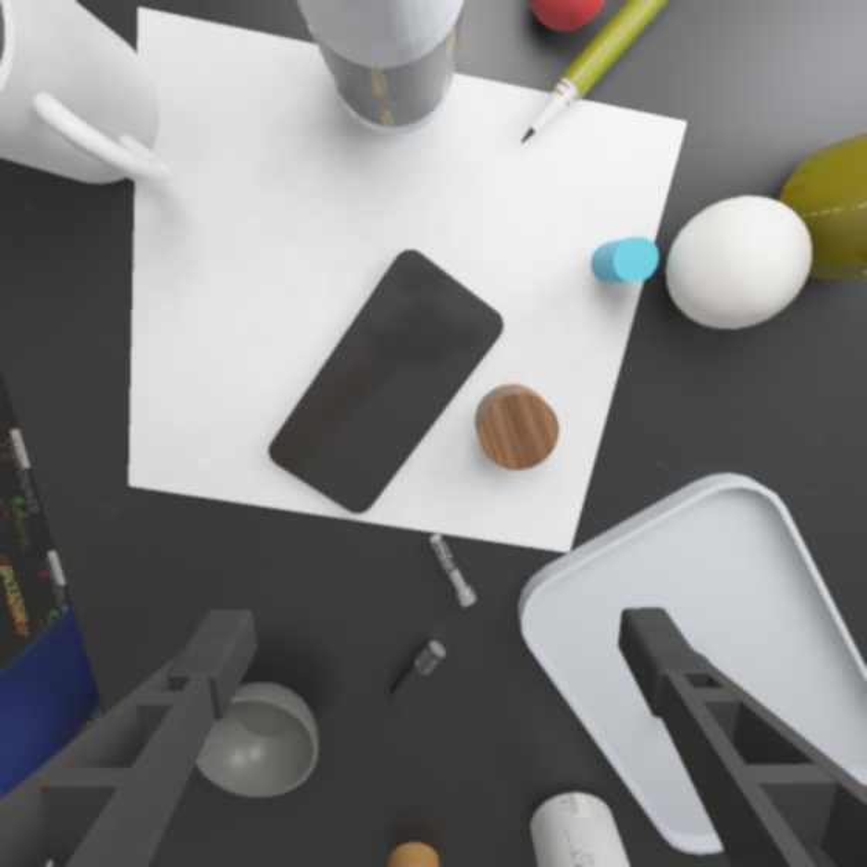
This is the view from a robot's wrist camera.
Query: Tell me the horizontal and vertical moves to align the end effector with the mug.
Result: Go 150 millimeters to the left and 144 millimeters up.
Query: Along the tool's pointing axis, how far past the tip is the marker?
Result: The marker: 227 millimeters.
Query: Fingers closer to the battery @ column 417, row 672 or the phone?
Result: The phone is nearest.
